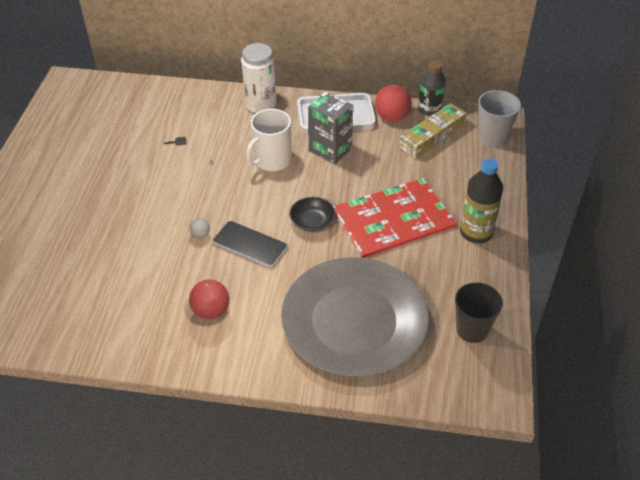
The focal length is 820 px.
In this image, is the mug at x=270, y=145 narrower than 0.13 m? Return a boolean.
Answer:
True
